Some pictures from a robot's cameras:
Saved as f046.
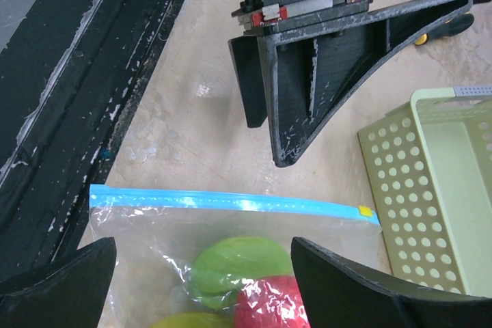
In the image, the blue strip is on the left.
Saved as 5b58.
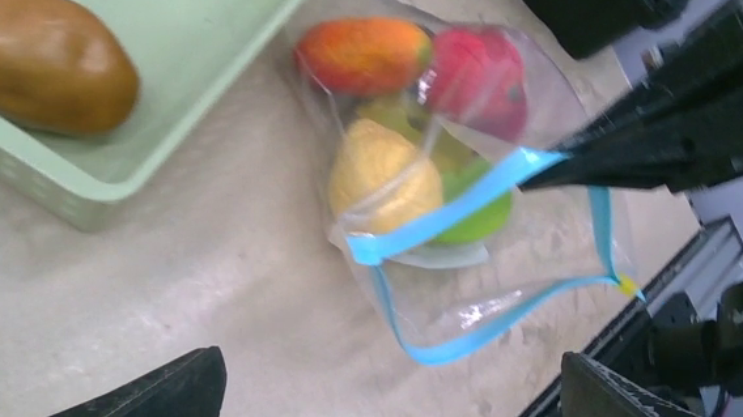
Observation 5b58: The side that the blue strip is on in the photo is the right.
